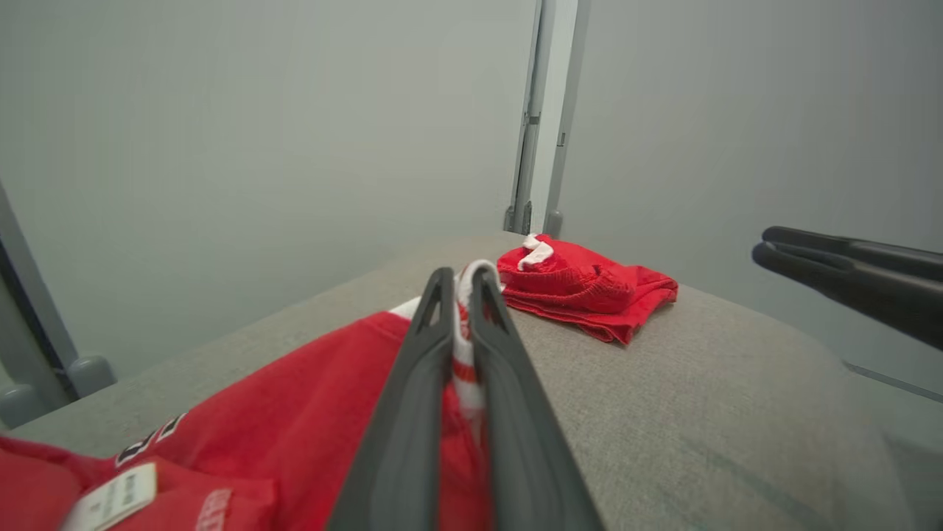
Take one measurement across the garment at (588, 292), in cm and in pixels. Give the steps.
True size ≈ 15.6 cm
Endpoints: (498, 261), (650, 313)
Size in the image = √((650 − 498)² + (313 − 261)²) = 161 px
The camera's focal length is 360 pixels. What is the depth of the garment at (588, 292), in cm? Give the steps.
Depth = focal length × true size ÷ size in the image = 360 × 15.6 ÷ 161 = 34.9 cm
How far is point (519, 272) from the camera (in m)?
0.347
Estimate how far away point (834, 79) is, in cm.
55.3
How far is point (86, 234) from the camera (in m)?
0.398
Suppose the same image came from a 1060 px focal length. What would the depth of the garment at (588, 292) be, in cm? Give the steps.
Depth = focal length × true size ÷ size in the image = 1060 × 15.6 ÷ 161 = 102.7 cm
